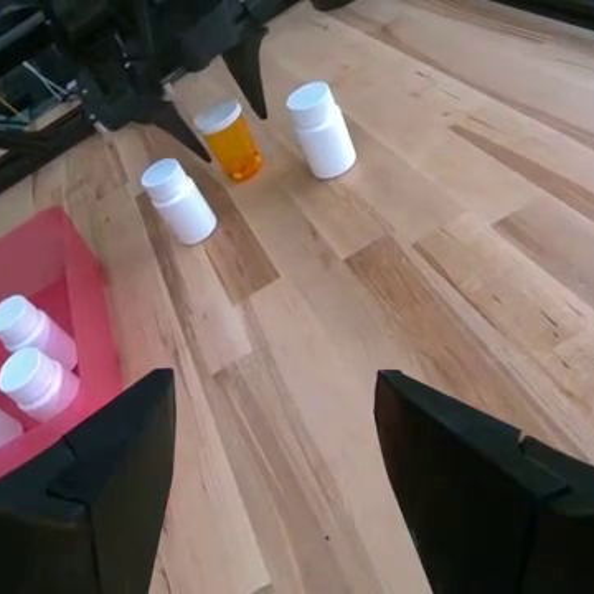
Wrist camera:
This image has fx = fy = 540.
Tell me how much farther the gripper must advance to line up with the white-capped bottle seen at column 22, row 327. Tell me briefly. Around 0.275 meters to go.
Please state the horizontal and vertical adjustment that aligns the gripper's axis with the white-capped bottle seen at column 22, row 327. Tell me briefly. Go 0.167 meters left and 0.108 meters down.
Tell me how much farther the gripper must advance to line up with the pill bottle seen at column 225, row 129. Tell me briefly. Around 0.397 meters to go.
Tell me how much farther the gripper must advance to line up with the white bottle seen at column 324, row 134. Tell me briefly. Around 0.349 meters to go.
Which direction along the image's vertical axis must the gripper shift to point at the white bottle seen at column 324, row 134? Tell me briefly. In the picture, up.
